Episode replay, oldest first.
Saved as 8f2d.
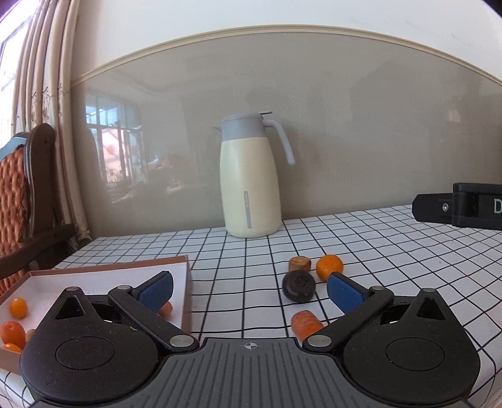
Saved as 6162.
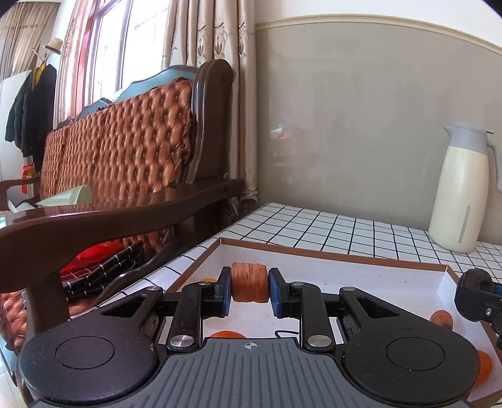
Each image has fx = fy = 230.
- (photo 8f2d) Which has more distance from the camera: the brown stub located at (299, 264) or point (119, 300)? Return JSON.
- {"result": "brown stub located at (299, 264)"}
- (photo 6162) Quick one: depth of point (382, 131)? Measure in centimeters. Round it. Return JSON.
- {"result_cm": 49}
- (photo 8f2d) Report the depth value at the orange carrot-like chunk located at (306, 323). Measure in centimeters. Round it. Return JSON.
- {"result_cm": 21}
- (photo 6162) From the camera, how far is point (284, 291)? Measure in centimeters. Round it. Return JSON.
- {"result_cm": 10}
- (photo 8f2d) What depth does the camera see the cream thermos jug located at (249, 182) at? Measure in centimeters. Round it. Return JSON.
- {"result_cm": 49}
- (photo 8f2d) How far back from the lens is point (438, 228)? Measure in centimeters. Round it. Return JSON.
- {"result_cm": 40}
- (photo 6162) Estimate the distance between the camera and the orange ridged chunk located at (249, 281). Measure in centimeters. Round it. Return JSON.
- {"result_cm": 13}
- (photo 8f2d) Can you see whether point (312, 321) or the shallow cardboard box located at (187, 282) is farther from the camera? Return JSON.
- {"result": "shallow cardboard box located at (187, 282)"}
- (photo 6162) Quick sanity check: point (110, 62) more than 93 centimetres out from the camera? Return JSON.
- {"result": true}
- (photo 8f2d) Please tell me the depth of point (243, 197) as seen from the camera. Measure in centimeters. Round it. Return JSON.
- {"result_cm": 49}
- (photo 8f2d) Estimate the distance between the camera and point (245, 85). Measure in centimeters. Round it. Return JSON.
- {"result_cm": 56}
